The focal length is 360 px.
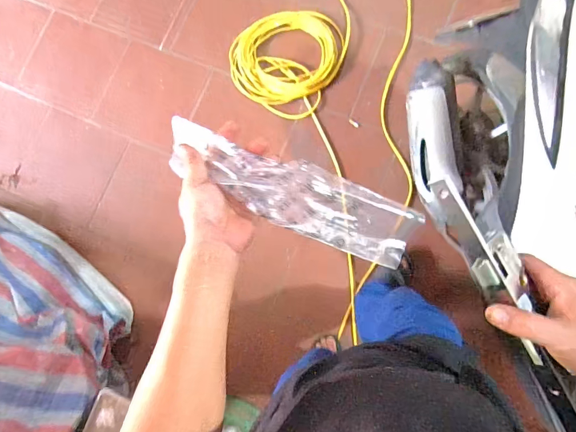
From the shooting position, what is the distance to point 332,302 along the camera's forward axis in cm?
128.6

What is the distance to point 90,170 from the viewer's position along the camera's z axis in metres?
1.518

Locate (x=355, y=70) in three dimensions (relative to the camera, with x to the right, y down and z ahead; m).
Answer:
(0.259, -0.563, 1.369)

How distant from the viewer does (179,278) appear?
37.0 cm

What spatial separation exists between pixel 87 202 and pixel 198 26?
0.927 metres

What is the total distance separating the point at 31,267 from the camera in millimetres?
1323

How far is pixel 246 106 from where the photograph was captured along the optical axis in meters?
1.410

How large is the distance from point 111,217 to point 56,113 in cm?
51.7

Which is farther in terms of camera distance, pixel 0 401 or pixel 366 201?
pixel 0 401

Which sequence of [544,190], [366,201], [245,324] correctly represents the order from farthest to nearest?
[245,324] → [544,190] → [366,201]

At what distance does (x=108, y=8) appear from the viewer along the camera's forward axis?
4.918ft

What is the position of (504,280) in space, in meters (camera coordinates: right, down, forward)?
(0.207, 0.062, 0.339)

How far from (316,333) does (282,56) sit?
1067 millimetres

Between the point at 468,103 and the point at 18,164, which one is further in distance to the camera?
the point at 18,164

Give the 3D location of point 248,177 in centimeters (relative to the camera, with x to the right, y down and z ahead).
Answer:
(-4.3, -4.2, 38.6)

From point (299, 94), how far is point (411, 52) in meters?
0.428

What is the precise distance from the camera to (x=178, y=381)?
1.091 feet

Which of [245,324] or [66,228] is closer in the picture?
[245,324]

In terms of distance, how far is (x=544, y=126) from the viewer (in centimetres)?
63.2

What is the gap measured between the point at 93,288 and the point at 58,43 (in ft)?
3.416

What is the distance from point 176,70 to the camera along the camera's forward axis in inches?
57.19

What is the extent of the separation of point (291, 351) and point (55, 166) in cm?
124.5

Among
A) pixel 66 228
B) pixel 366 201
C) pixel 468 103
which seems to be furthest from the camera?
pixel 66 228
